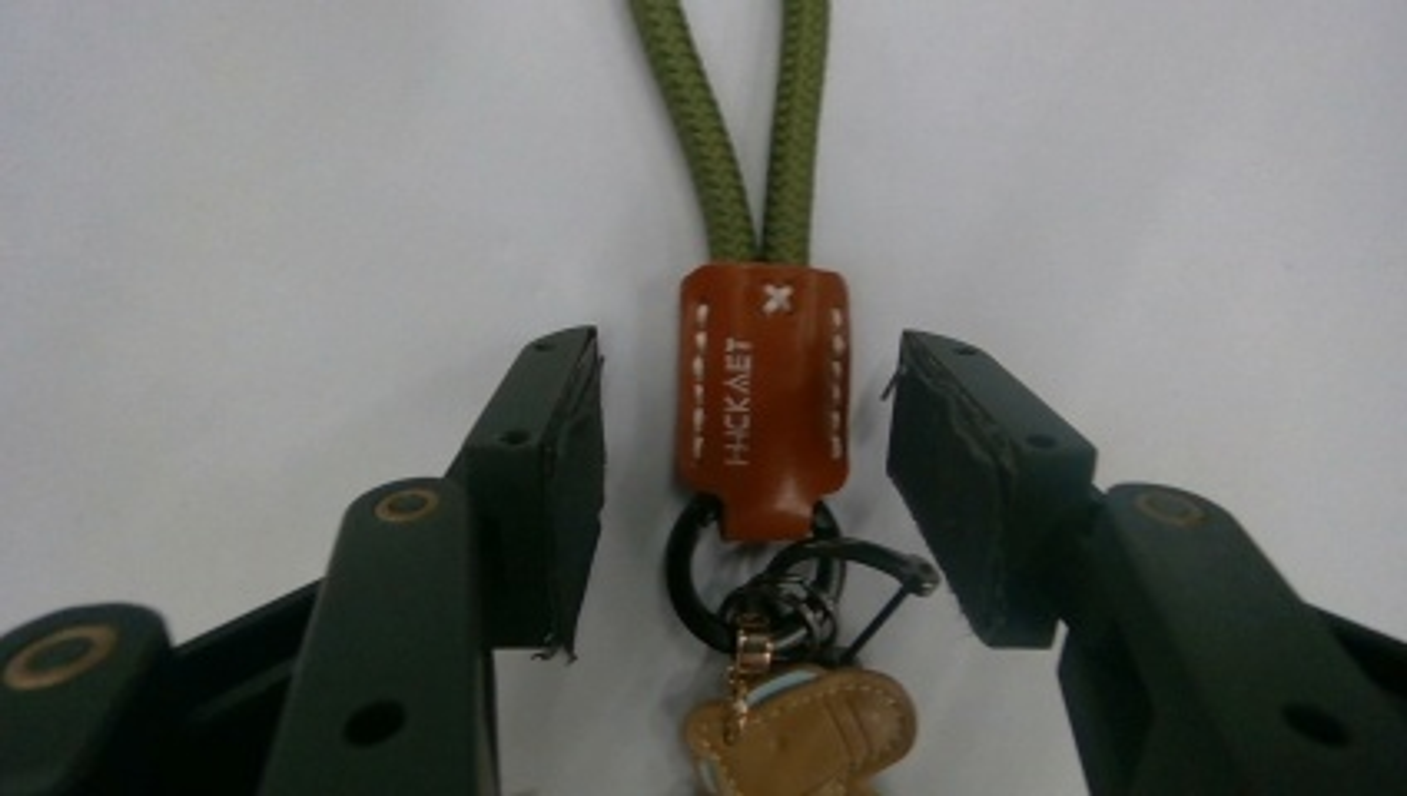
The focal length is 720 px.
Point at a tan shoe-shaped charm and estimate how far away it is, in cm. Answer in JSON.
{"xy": [834, 724], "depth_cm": 11.2}
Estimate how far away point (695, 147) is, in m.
0.106
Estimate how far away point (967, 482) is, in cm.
8.2
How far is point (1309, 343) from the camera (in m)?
0.136
